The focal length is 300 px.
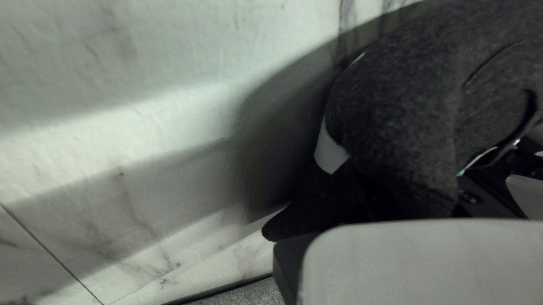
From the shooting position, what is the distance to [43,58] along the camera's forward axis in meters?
0.09

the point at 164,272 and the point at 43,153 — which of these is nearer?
the point at 43,153

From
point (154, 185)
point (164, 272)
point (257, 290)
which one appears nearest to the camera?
point (154, 185)

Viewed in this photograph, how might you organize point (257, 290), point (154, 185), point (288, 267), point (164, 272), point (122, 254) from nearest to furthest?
point (288, 267) → point (154, 185) → point (122, 254) → point (164, 272) → point (257, 290)

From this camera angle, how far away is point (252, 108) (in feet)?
0.52

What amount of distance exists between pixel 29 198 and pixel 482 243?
0.503 feet

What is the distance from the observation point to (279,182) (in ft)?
0.79

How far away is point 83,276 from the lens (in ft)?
0.58

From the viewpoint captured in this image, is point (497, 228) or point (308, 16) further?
point (308, 16)

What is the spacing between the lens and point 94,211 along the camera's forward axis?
0.476 ft

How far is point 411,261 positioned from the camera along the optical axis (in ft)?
0.22

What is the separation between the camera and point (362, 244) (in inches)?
2.87

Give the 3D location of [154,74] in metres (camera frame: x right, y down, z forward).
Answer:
(-0.042, -0.029, 0.112)

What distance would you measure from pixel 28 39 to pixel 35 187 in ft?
0.20

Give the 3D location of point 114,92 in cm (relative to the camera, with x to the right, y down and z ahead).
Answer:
(-5.5, -2.2, 10.9)

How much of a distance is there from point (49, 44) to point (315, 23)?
106 mm

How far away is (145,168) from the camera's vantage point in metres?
0.14

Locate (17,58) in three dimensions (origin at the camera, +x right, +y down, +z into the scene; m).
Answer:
(-0.071, -0.027, 0.085)

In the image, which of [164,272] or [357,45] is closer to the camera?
[357,45]

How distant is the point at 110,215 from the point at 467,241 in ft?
0.50

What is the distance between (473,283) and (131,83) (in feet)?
0.38

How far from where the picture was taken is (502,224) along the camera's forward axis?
0.08 m

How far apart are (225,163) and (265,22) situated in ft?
0.28
